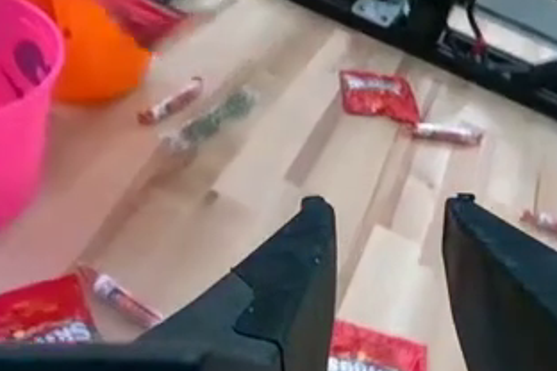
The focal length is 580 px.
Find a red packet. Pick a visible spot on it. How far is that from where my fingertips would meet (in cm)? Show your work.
Where the fingertips would meet: pixel (392, 222), depth ~ 11.0 cm
Red packet: pixel (375, 91), depth ~ 62.1 cm
Forward = object depth - fingertip depth = 62.1 - 11.0 = 51.1 cm
Right of the fingertips ~ 2.9 cm
Down from the fingertips ~ -5.1 cm
Distance = sqrt(forward**2 + right**2 + down**2) = sqrt(51.1**2 + 2.9**2 + (-5.1)**2) = 51.4 cm
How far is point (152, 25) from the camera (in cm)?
26.2
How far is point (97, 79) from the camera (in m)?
0.47
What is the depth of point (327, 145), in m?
0.54
